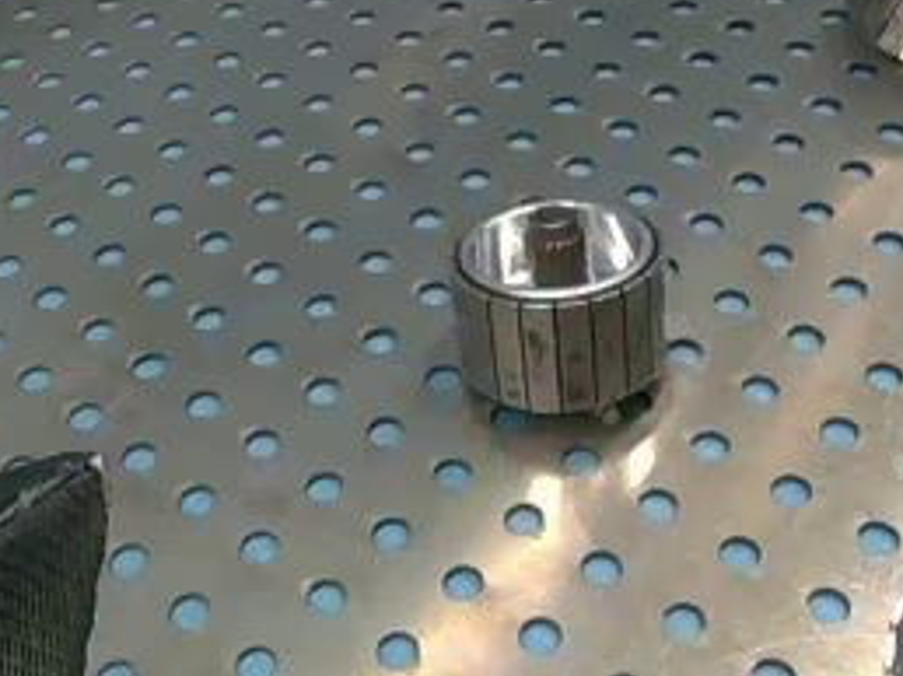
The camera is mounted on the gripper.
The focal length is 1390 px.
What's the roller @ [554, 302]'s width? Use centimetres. 3.5 cm or so.
